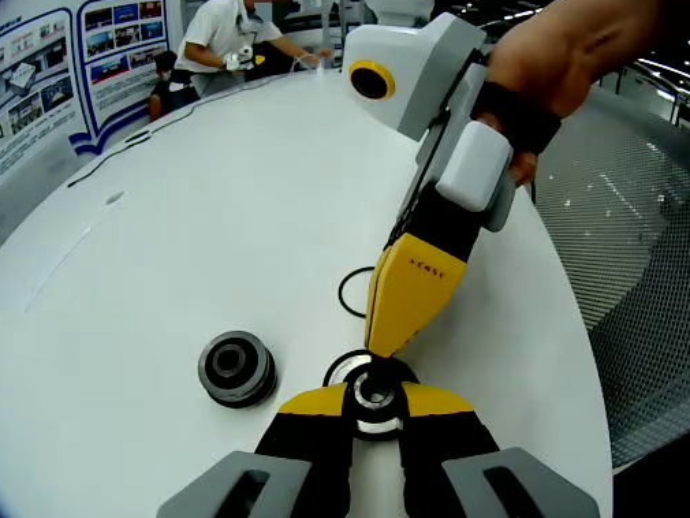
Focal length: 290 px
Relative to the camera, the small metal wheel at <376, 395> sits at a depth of 13 cm.
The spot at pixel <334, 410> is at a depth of 9 cm.
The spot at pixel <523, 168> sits 14 cm from the camera.
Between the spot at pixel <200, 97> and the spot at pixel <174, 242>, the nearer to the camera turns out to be the spot at pixel <174, 242>.
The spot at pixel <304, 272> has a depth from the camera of 21 cm.
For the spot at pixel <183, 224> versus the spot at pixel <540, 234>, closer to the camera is the spot at pixel <540, 234>.
